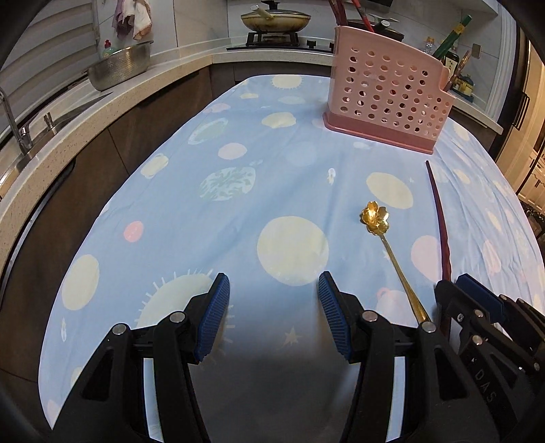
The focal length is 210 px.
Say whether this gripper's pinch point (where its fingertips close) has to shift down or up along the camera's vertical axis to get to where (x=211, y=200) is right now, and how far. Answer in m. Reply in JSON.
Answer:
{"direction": "up", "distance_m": 0.052}

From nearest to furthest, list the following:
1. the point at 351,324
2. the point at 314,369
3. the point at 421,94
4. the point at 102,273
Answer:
the point at 351,324
the point at 314,369
the point at 102,273
the point at 421,94

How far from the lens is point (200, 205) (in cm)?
16.9

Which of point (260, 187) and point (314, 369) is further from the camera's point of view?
point (260, 187)

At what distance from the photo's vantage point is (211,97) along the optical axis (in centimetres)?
70.8

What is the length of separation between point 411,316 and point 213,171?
0.211 meters

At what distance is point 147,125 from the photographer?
0.408 meters

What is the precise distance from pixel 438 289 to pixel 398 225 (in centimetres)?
6.6

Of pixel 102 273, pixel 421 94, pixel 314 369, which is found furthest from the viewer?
pixel 421 94

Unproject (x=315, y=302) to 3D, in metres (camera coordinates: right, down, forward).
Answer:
(0.027, 0.051, 0.122)

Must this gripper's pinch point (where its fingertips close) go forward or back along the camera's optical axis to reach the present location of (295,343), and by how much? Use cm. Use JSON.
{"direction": "back", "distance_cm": 2.4}

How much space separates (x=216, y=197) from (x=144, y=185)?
0.289 ft

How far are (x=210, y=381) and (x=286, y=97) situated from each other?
40.2 centimetres

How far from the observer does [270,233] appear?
152mm

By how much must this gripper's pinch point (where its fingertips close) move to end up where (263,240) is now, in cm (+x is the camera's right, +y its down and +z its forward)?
(-0.6, -2.1, 1.8)

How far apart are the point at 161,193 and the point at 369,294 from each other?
0.194 metres

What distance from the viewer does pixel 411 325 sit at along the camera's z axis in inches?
4.19

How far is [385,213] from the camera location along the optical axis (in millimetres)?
156

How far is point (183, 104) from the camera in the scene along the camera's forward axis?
21.15 inches

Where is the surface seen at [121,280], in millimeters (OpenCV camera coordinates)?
(-114, 45, 124)

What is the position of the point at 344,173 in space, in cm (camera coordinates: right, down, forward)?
(7.2, -4.8, 19.8)

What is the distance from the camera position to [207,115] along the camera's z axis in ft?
0.936

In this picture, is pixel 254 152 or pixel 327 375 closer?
pixel 327 375

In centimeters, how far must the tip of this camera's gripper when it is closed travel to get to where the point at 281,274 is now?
0.7

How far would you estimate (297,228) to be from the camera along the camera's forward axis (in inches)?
6.14

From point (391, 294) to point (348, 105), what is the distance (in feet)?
0.745

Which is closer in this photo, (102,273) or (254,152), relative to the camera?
(102,273)
